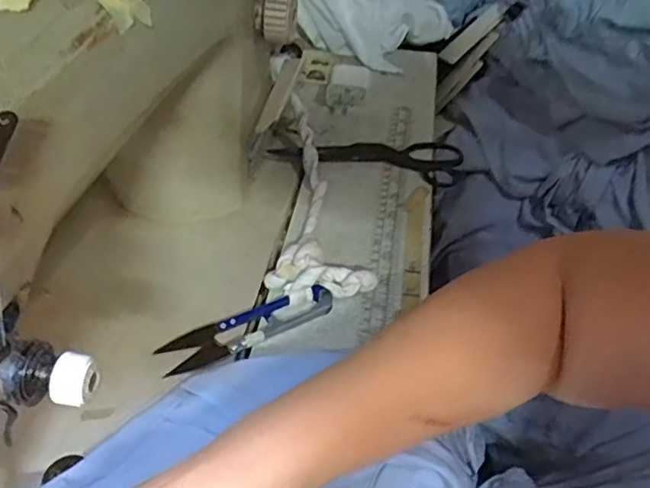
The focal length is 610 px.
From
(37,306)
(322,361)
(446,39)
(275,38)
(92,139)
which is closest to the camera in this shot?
(92,139)

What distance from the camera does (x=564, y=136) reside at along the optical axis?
0.592 m

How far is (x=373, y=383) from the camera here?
28.5cm

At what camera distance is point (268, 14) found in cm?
45.1

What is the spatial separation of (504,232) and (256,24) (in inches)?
11.84

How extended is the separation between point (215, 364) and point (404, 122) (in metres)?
0.339

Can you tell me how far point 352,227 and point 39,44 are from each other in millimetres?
284

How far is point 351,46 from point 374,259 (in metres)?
0.332

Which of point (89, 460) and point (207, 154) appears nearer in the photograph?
point (89, 460)

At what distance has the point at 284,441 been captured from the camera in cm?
25.8

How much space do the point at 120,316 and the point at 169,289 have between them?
1.54 inches

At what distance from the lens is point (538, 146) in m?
0.612

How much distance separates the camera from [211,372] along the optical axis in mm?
364

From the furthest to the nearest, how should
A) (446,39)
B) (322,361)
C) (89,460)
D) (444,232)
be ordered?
1. (446,39)
2. (444,232)
3. (322,361)
4. (89,460)

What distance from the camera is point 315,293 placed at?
0.421 m

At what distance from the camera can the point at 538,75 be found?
0.645m

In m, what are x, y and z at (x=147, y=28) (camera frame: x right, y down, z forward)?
(-0.086, -0.104, 0.292)

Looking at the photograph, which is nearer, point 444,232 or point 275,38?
point 275,38

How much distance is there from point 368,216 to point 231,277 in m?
0.122

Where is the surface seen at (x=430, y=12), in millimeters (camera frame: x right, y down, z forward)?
(139, -304, 795)

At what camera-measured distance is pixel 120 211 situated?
0.485 m

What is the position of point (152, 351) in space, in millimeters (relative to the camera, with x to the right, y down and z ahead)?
(-109, 68, 383)

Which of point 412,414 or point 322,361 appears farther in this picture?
point 322,361
